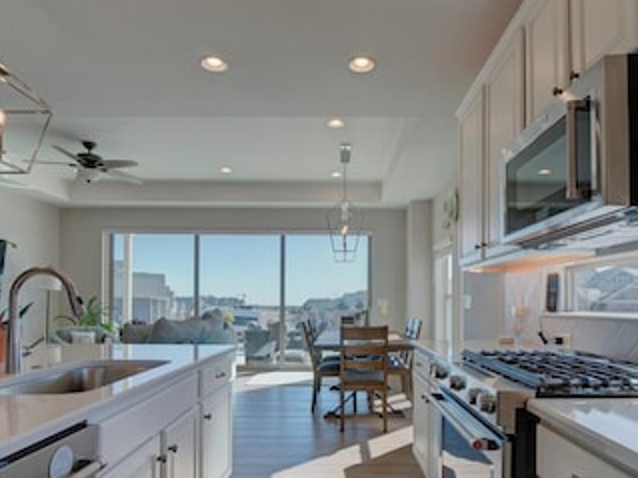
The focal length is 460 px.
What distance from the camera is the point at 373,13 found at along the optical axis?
7.15 ft

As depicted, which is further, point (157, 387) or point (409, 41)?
point (409, 41)

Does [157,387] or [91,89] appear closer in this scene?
[157,387]

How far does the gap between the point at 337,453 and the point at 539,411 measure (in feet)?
8.85

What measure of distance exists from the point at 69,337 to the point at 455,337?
5.05 m

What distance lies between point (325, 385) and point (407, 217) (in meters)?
2.87

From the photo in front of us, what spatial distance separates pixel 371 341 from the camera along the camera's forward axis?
4.19 metres

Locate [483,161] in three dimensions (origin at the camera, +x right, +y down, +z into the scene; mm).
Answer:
(812, -361, 2278)

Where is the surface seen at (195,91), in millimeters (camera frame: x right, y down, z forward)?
(-727, -856, 2983)

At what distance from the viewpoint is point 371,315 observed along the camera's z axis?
7169 mm

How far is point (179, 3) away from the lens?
2.18 meters

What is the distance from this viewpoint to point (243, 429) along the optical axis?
4173 mm

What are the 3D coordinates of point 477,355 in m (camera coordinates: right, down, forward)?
(0.70, 0.52, 1.93)

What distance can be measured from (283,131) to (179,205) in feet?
10.2

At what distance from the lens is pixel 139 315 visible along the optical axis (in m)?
7.90

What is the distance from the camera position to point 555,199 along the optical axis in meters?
1.46

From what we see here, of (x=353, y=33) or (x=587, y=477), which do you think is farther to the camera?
(x=353, y=33)

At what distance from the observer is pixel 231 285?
7.69 m

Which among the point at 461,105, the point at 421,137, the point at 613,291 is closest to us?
the point at 613,291

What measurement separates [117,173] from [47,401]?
449cm

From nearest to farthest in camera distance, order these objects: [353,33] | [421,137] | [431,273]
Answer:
[353,33] < [421,137] < [431,273]

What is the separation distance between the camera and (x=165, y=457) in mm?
1670

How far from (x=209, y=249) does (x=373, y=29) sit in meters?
5.97
